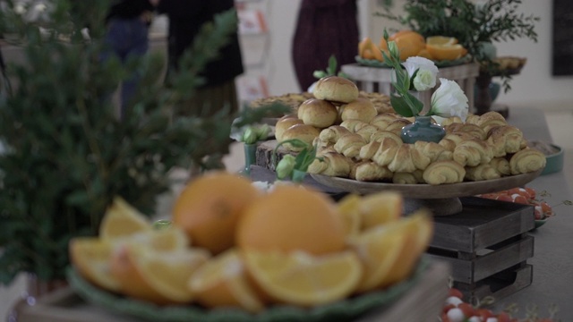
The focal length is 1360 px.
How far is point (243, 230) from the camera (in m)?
1.171
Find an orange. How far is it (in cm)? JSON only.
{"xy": [304, 275], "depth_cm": 113.8}
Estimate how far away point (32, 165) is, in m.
1.248
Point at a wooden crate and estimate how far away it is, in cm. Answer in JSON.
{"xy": [385, 79], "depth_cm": 285.7}
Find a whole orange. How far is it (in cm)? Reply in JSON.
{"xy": [292, 223], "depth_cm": 116.0}
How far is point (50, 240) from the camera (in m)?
1.243
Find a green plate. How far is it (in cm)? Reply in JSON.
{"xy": [437, 63], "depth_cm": 280.5}
